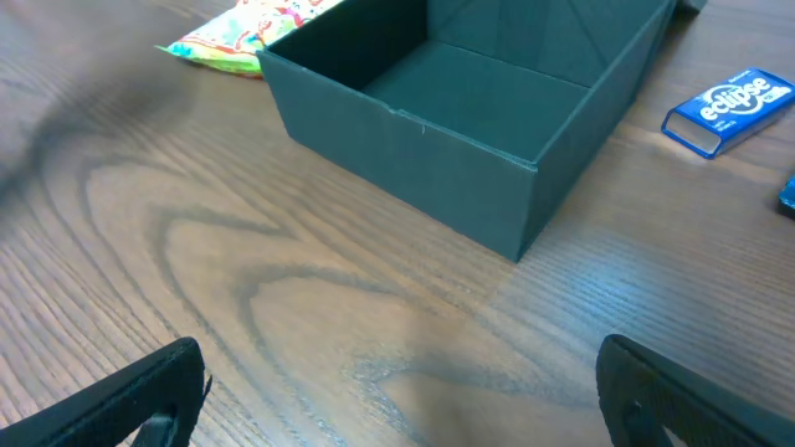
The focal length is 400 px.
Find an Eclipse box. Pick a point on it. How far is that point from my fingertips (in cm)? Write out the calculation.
Where the fingertips would meet: at (392, 369), depth ~ 9.5 cm
Eclipse box: at (729, 107), depth ~ 26.3 cm
Forward = object depth - fingertip depth = 26.3 - 9.5 = 16.8 cm
Right of the fingertips ~ 22.2 cm
Down from the fingertips ~ -11.0 cm
Distance = sqrt(forward**2 + right**2 + down**2) = sqrt(16.8**2 + 22.2**2 + (-11.0)**2) = 29.9 cm
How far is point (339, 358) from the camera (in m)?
0.213
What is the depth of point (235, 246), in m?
0.265
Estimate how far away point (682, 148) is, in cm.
27.5
